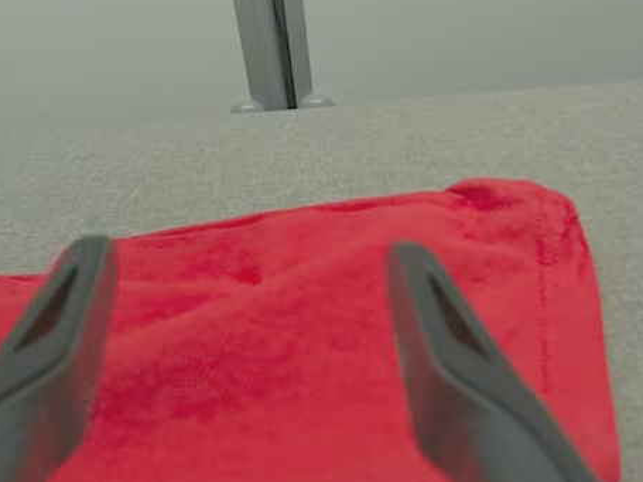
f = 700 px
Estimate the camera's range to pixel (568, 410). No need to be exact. Around 7 inches
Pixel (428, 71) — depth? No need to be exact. Around 26 inches
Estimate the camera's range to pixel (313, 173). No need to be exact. Around 13 inches
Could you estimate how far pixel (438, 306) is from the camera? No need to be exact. Around 4 inches
